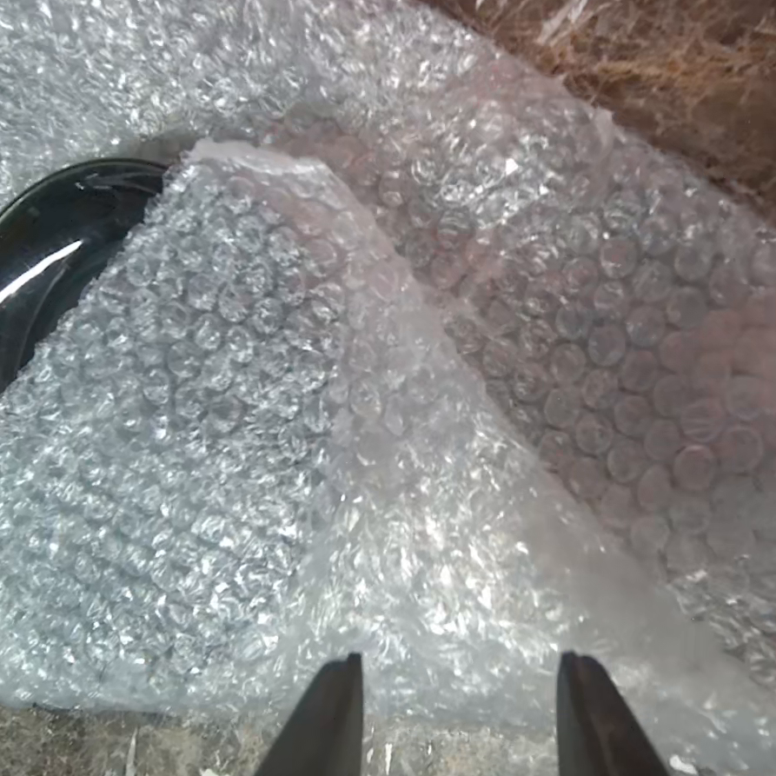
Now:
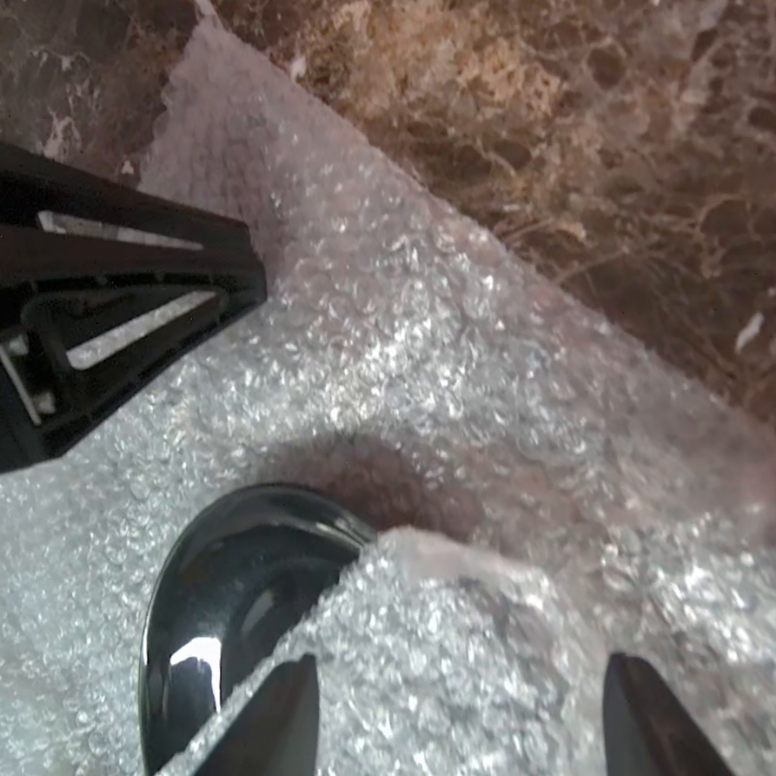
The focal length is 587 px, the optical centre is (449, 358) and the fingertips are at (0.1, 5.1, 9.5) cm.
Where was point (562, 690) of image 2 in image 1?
[344, 258]
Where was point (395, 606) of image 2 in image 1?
[198, 220]
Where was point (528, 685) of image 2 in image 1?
[315, 259]
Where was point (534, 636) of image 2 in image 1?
[319, 218]
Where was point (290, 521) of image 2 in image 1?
[98, 183]
